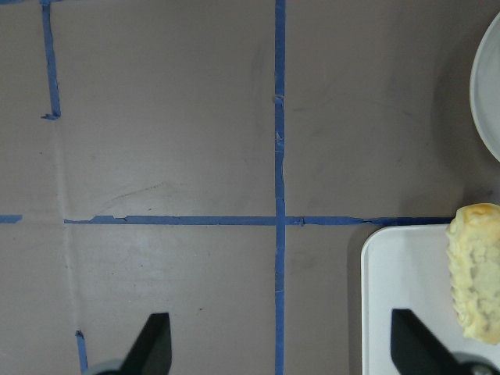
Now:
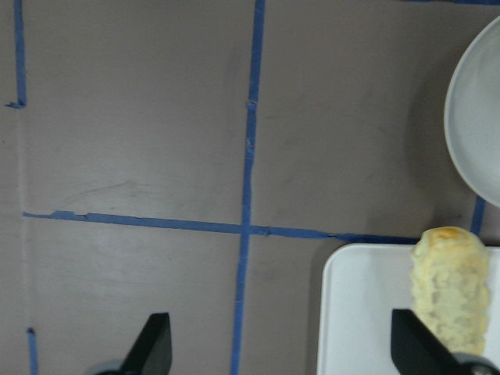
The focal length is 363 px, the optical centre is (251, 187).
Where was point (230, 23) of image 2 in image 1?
[253, 21]
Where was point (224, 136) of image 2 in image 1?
[254, 131]
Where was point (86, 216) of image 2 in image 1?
[125, 218]
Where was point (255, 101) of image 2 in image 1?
[281, 96]
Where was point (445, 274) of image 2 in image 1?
[482, 249]
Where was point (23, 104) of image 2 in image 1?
[57, 115]
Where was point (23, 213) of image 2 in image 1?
[64, 220]
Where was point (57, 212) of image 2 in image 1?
[97, 216]
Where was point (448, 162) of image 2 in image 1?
[476, 140]
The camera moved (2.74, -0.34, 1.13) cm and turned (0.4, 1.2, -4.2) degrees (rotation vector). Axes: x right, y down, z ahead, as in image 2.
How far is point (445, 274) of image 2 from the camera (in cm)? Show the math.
In image 1: (482, 249)
Lens distortion: small
With the camera's turn undone = (482, 249) rotated by (-0.4, -1.2, 4.2) degrees = (467, 267)
Disparity in x = 467 − 445 = 22 px
Pixels from centre = 467 − 251 = 216 px
Depth = (focal length × move right − pixels from centre × move ahead) / disparity = (363 × 2.74 − 216 × 1.13) / 22 = (994.62 − 244.08) / 22 = 750.54 / 22 = 34.1 cm
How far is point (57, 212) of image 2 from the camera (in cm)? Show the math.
In image 1: (97, 216)
Lens distortion: small
With the camera's turn undone = (97, 216) rotated by (-0.4, -1.2, 4.2) degrees = (86, 207)
Disparity in x = 86 − 57 = 29 px
Pixels from centre = 86 − 251 = -165 px
Depth = (focal length × move right − pixels from centre × move ahead) / disparity = (363 × 2.74 − (-165) × 1.13) / 29 = (994.62 − (-186.45)) / 29 = 1181.07 / 29 = 40.7 cm
